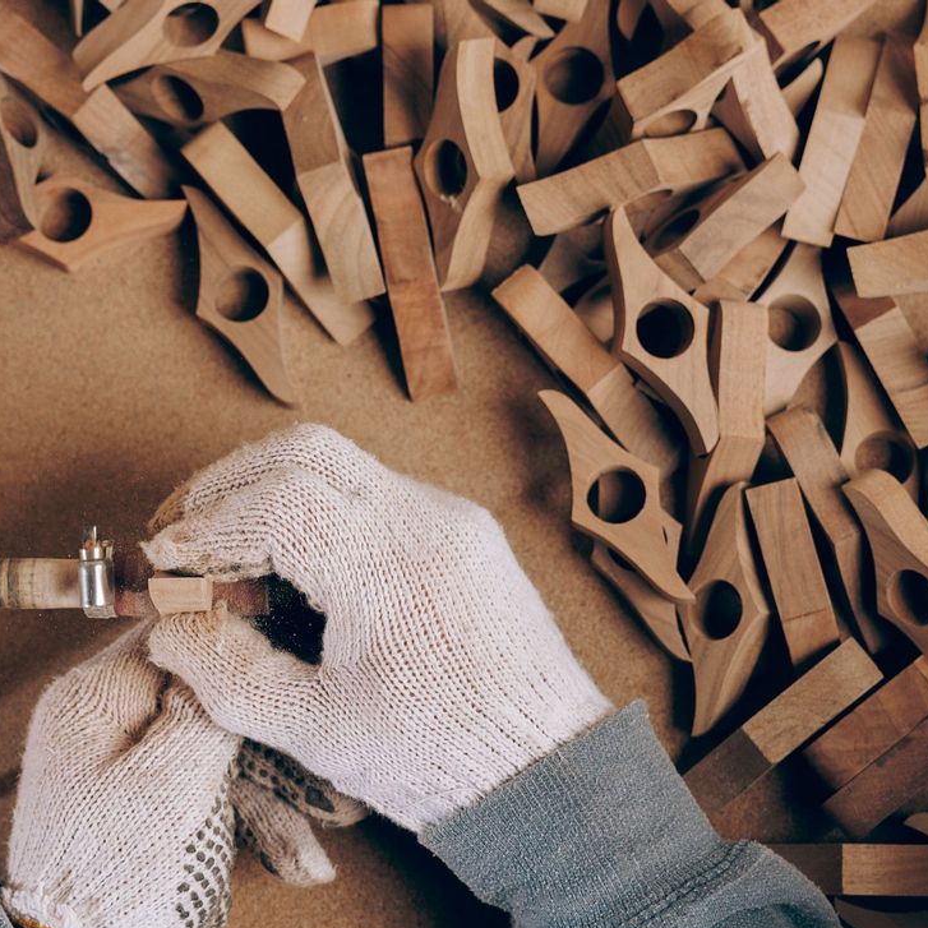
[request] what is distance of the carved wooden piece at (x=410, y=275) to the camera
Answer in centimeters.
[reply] 64.1 centimeters.
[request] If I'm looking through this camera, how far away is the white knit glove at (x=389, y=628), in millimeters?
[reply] 573 millimeters.
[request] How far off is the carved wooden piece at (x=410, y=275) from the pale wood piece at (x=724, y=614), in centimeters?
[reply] 16.4 centimeters.
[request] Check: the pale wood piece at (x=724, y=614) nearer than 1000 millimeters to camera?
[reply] Yep.
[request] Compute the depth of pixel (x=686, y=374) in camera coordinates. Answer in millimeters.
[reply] 628 millimeters.
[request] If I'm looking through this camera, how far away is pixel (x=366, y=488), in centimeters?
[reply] 57.9 centimeters.
